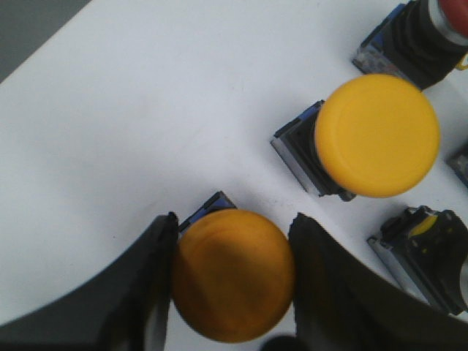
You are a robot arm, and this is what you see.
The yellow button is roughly 0.04 m across.
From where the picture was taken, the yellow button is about 0.11 m away.
